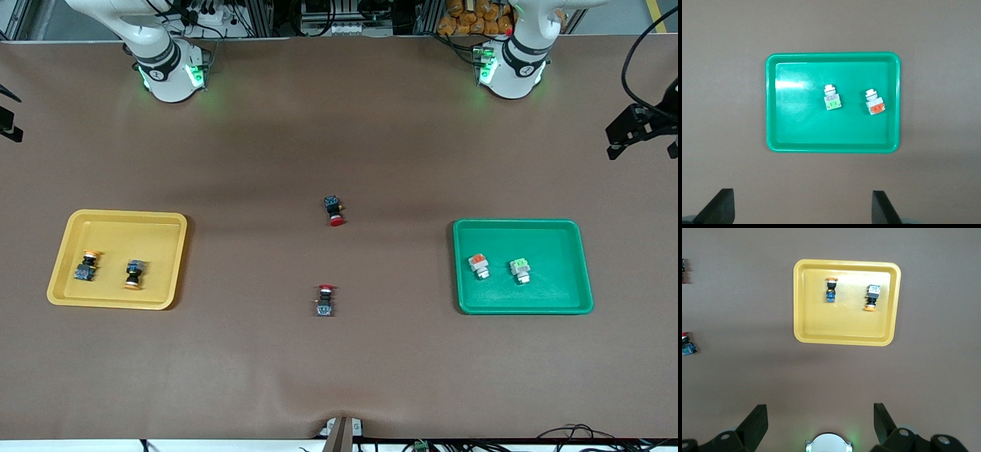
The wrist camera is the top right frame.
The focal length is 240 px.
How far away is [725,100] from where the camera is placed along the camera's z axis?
24.16 inches

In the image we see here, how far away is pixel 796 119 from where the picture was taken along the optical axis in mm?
616

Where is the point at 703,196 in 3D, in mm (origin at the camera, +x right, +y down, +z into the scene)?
(-355, 234, 623)

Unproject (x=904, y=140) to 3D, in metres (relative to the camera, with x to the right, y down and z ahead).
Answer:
(0.189, 0.074, 0.621)

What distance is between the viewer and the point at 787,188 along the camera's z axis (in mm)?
623

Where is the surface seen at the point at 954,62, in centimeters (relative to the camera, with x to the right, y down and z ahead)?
(31.1, -12.7, 61.4)

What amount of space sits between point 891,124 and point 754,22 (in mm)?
445

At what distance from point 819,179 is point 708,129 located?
33.1 centimetres

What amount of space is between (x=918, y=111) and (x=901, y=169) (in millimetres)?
158

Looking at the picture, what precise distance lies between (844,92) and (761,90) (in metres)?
0.220

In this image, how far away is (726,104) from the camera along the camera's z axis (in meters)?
0.614

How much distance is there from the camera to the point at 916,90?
61.6 centimetres

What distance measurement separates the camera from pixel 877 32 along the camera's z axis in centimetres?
61.0

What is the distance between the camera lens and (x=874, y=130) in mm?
618

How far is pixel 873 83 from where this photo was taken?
0.612 m

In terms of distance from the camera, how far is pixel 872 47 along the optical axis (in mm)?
611

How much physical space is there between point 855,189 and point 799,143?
0.634ft

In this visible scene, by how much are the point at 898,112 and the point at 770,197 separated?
0.404 m
